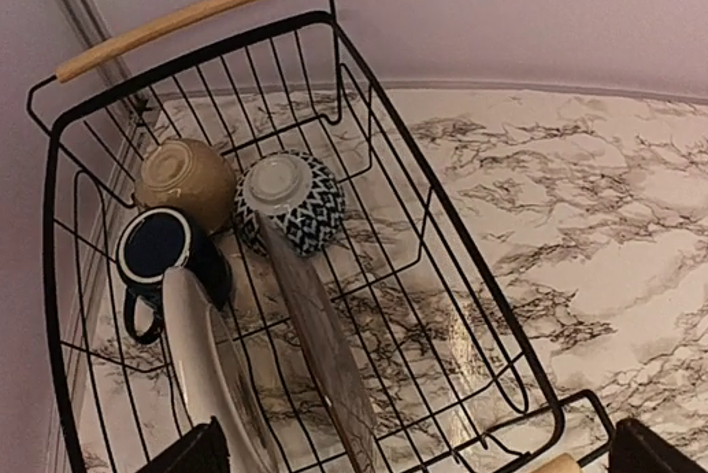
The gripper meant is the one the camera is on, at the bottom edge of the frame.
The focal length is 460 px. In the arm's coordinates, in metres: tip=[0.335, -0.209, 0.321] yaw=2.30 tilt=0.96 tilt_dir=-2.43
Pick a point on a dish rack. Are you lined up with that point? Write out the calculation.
Dish rack: pixel (469, 409)
Where the gripper would land if lowered vertically: (412, 456)
Offset right in the image ≈ 0.052 m
Offset up in the image ≈ 0.042 m
Image right, in the arm's axes = (cos(yaw), sin(yaw)) = (cos(2.30), sin(2.30)) = (-0.666, 0.746)
Image up, in the arm's axes = (-sin(yaw), cos(yaw)) = (-0.746, -0.666)
Move = offset right × image right + offset up × image up = 0.052 × (-0.666, 0.746) + 0.042 × (-0.746, -0.666) = (-0.066, 0.011) m
New position = tip + move = (0.335, -0.209) + (-0.066, 0.011) = (0.269, -0.198) m
Length of the move = √((-0.066)² + 0.011²) = 0.067 m
Lined up (within 0.02 m)? 0.067 ≥ 0.02, so no
